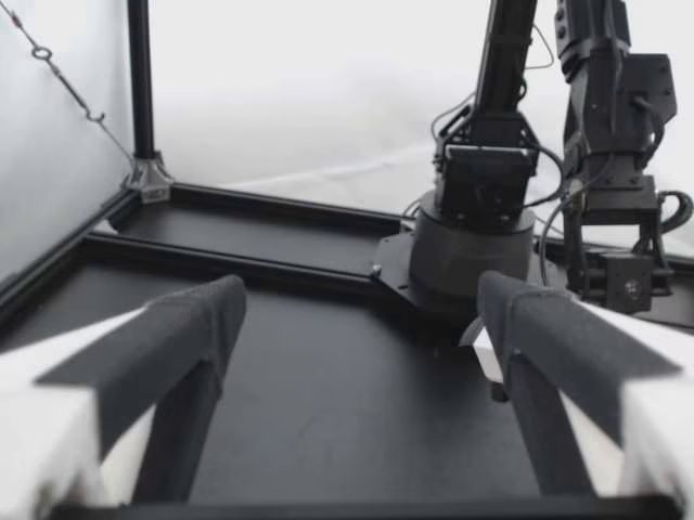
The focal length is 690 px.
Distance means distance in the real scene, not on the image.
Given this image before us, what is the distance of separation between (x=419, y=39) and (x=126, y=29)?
37.9cm

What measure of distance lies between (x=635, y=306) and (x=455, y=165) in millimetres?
202

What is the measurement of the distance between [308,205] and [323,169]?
0.525 ft

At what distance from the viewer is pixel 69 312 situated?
64.9 centimetres

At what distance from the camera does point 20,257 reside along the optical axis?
2.251ft

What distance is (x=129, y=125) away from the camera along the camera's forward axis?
2.813 ft

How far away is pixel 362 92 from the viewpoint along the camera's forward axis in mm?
978

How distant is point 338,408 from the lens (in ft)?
1.847

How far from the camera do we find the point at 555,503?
0.057 m

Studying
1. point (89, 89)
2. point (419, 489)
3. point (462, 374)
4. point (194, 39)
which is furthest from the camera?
point (194, 39)

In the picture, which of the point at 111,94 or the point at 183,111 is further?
the point at 183,111

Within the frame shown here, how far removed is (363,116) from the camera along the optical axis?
0.994 meters

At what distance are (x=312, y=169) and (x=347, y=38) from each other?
0.642 ft

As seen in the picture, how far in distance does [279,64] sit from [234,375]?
51.9 cm

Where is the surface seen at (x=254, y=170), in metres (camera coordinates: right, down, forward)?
(-0.169, -0.126, 1.025)

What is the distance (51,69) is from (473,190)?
437 millimetres

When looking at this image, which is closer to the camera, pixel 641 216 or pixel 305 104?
pixel 641 216

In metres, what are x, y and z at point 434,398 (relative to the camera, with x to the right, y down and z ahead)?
(0.056, 0.120, 0.584)

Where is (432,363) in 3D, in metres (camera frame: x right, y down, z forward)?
(0.058, 0.098, 0.628)

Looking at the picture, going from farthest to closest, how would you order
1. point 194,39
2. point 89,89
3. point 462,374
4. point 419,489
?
point 194,39 → point 89,89 → point 462,374 → point 419,489

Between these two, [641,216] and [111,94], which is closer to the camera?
[641,216]

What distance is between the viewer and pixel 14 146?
654 millimetres

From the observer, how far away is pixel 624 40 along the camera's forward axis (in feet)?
1.701
